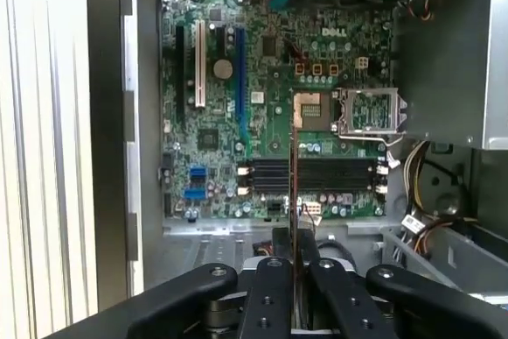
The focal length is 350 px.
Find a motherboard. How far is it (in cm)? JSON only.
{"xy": [253, 71], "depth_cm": 36.5}
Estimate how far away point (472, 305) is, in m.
0.09
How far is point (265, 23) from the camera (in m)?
0.36
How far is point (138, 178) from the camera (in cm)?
21.8
